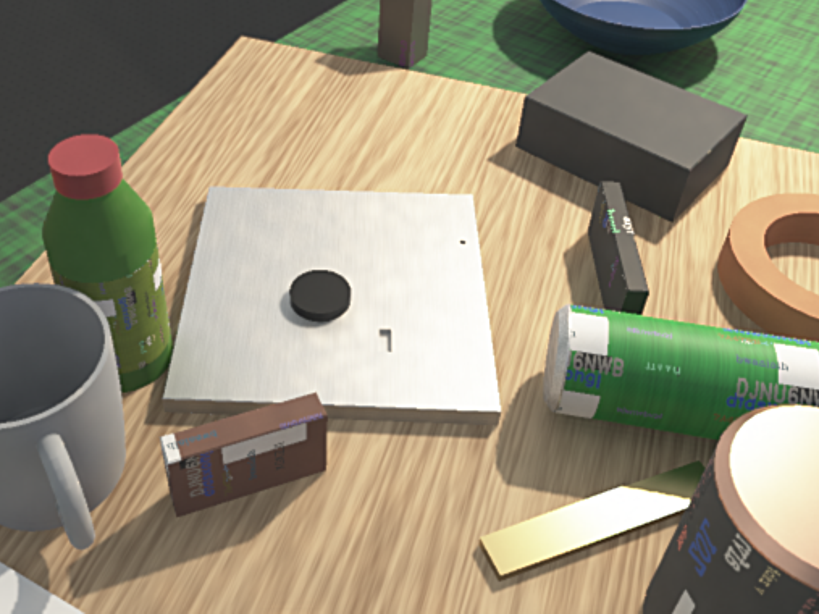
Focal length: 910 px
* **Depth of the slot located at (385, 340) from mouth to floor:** 0.4 cm
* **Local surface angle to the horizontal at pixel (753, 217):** 0 deg
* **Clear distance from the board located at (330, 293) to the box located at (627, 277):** 6.6 cm
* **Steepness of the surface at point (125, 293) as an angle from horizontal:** 90 deg
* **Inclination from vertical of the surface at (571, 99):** 90 deg
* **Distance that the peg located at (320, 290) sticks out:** 0.7 cm
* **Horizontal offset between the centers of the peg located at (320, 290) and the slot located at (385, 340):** 4.5 cm
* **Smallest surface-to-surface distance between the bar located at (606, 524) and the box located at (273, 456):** 7.6 cm
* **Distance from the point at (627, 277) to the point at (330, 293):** 15.6 cm
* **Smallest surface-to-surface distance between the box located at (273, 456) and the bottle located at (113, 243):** 6.4 cm
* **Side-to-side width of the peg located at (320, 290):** 3.4 cm
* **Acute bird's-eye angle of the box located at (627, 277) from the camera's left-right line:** 89 deg
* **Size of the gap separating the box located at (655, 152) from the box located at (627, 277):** 3.6 cm
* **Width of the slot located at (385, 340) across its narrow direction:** 0.7 cm
